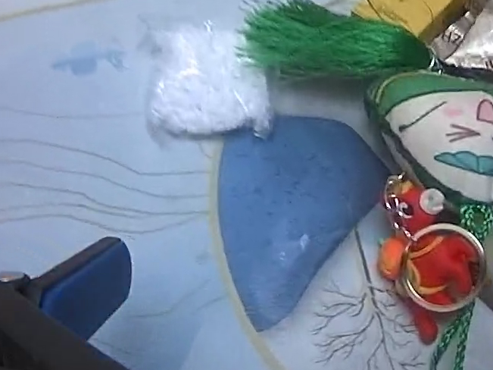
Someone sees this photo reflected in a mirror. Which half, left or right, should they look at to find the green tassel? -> Left
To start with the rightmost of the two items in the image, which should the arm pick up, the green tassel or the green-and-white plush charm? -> The green-and-white plush charm
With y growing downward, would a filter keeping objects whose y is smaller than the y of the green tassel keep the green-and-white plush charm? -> No
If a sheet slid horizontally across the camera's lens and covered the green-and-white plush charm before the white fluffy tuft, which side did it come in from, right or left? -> Right
